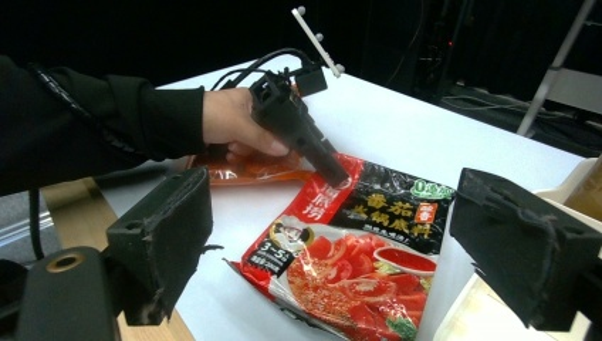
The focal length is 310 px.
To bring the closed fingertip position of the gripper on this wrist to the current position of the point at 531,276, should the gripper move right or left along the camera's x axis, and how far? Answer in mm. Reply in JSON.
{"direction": "right", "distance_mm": 42}

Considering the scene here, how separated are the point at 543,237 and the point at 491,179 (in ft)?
0.07

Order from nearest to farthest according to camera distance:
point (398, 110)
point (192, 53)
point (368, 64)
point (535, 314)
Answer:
point (535, 314) → point (398, 110) → point (192, 53) → point (368, 64)

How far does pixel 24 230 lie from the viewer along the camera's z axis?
1128 millimetres

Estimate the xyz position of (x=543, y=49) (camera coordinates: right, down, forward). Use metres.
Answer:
(1.383, -0.689, 1.745)

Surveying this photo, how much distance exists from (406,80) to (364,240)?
1573 mm

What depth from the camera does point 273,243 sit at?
0.26 meters

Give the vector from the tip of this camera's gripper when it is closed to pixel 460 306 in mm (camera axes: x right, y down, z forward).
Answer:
(98, 85, 93)

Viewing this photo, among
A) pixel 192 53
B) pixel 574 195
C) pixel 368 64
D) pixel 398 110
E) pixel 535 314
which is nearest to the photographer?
pixel 535 314

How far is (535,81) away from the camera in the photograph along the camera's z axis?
6.044ft

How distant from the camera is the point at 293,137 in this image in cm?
29.2

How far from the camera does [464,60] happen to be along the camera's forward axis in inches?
81.18

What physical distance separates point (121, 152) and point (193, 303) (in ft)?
0.58

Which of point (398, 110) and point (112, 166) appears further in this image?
point (398, 110)

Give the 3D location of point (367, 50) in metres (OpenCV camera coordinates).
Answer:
(0.334, -0.598, 1.542)

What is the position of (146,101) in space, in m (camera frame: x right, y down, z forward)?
(-0.157, -0.070, 0.315)

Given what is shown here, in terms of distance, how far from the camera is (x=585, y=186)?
24.4 centimetres

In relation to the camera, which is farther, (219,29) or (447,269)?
(219,29)

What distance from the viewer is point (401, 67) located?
1590 mm

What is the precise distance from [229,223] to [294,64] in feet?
1.56

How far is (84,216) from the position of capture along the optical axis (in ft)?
1.15

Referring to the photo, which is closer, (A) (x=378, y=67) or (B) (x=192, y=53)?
(B) (x=192, y=53)

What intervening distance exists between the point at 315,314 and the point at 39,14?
3.870 feet

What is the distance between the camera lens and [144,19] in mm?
1101

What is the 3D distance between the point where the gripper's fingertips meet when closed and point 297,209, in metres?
0.19

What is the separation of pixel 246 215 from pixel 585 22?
1658 millimetres

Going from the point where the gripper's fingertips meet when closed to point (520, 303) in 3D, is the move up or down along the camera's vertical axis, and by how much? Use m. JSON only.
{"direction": "down", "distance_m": 0.024}
